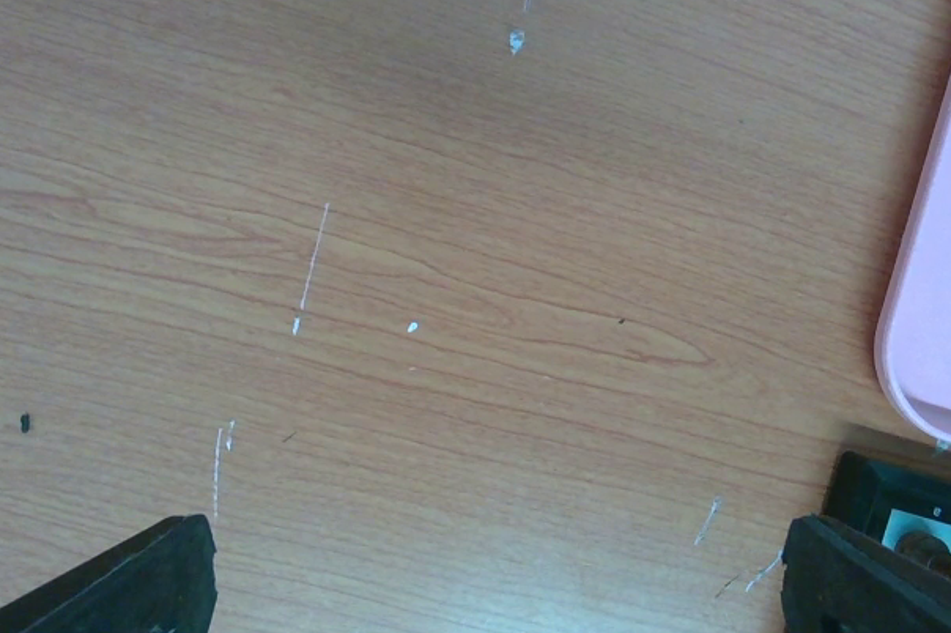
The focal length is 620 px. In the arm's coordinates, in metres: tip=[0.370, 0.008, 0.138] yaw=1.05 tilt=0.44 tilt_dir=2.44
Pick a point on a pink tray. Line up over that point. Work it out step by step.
Pink tray: pixel (939, 344)
Where the gripper would land: (469, 429)
Error right in the image: about 0.176 m
Error up in the image: about 0.029 m
Image right, in the arm's axes = (cos(yaw), sin(yaw)) = (cos(1.05), sin(1.05)) = (0.498, 0.867)
Image up, in the arm's axes = (-sin(yaw), cos(yaw)) = (-0.867, 0.498)
Move = error right * image right + error up * image up = 0.176 * (0.498, 0.867) + 0.029 * (-0.867, 0.498) = (0.063, 0.167) m
Goal = tip + move = (0.370, 0.008) + (0.063, 0.167) = (0.433, 0.175) m
Length of the move = sqrt(0.063^2 + 0.167^2) = 0.178 m
Lined up before the move (within 0.02 m)? 0.178 >= 0.02, so no
